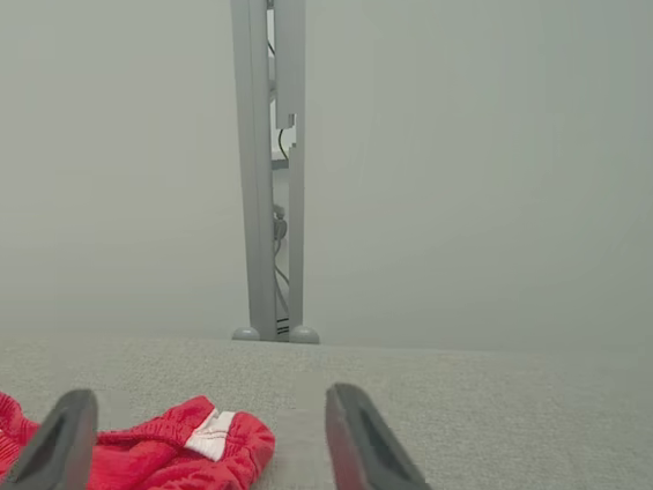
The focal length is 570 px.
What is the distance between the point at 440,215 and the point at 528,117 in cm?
12.2

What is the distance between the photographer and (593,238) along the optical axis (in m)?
0.68

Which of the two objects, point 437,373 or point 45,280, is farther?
point 45,280

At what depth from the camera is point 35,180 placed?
2.236 ft

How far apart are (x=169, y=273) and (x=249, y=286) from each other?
0.340ft

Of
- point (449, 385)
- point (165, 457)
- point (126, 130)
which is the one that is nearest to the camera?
point (165, 457)

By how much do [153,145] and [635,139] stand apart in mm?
496

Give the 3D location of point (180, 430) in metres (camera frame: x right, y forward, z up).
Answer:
(-0.071, 0.267, -0.091)

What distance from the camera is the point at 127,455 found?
24.9cm

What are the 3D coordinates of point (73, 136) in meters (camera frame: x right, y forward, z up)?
(-0.301, 0.667, 0.133)

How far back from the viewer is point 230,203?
2.238 ft

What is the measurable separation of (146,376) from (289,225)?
340 mm

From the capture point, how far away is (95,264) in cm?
70.8

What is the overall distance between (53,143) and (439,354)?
51.5 centimetres

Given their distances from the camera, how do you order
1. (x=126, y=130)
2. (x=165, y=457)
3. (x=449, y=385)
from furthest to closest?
(x=126, y=130), (x=449, y=385), (x=165, y=457)

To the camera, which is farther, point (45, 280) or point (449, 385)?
point (45, 280)

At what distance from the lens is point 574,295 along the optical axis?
0.69 metres

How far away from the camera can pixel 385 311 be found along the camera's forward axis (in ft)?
2.33

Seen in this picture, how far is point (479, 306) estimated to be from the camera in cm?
70.2

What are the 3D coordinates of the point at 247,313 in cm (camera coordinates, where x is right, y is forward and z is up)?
(-9.8, 71.7, -8.5)

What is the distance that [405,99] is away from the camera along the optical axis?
2.141ft

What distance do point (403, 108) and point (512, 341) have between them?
294 millimetres

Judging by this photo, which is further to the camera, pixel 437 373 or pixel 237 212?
pixel 237 212
